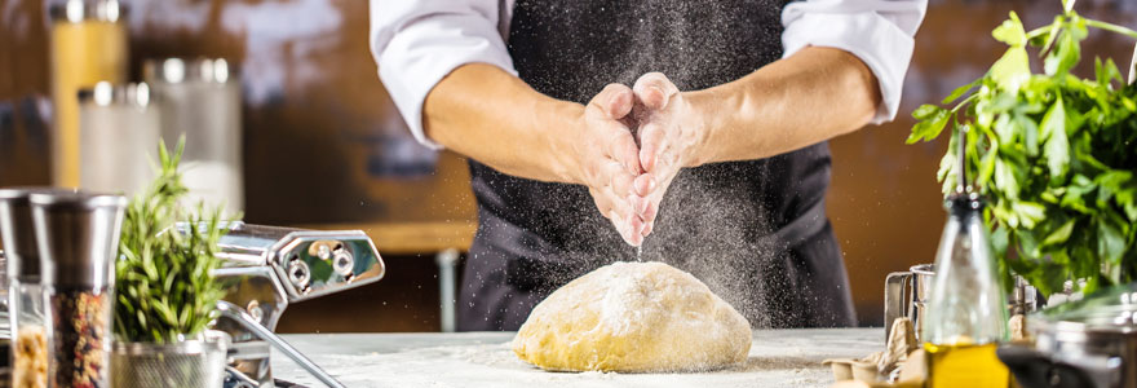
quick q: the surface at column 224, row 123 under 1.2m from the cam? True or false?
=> False
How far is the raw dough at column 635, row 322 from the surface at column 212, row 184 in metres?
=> 1.04m
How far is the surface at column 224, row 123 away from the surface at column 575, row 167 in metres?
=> 0.71m
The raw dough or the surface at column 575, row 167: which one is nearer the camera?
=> The raw dough
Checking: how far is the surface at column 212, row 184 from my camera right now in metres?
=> 2.62m
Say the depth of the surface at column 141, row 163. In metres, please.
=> 2.58m
